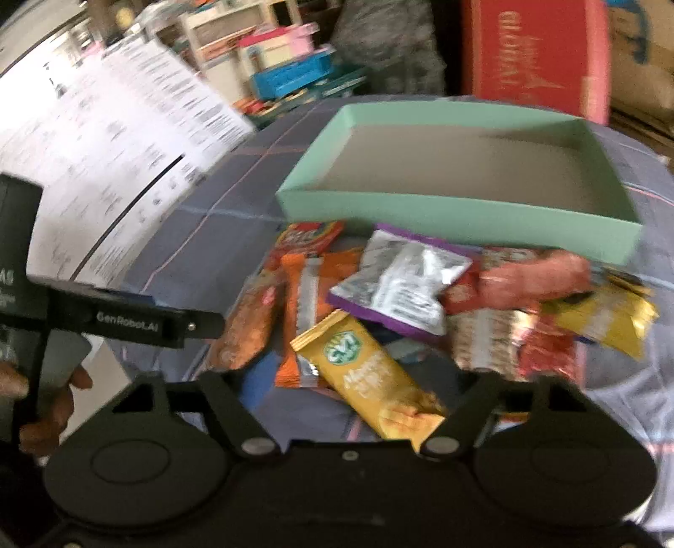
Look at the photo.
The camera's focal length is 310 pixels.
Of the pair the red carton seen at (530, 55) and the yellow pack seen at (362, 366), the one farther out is the red carton.
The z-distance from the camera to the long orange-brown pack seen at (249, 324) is 0.258 m.
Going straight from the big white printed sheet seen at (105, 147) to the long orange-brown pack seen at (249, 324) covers 0.551 m.
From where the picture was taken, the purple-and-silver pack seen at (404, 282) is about 0.220 m away.
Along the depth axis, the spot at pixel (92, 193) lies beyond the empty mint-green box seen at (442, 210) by 0.155 m.
